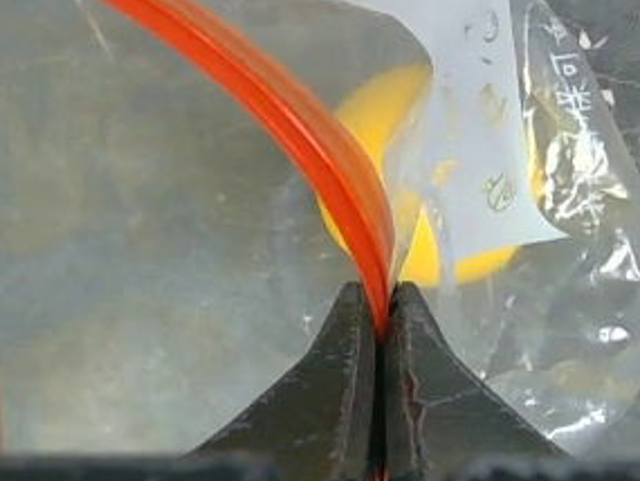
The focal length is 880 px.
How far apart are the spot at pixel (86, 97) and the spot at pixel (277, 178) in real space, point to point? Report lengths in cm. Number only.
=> 8.6
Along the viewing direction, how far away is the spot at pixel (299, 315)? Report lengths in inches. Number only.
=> 14.8
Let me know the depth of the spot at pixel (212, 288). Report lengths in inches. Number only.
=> 14.9
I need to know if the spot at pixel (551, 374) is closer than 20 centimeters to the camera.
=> no
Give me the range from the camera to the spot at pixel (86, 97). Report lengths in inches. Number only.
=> 14.5
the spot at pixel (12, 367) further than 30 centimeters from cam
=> yes
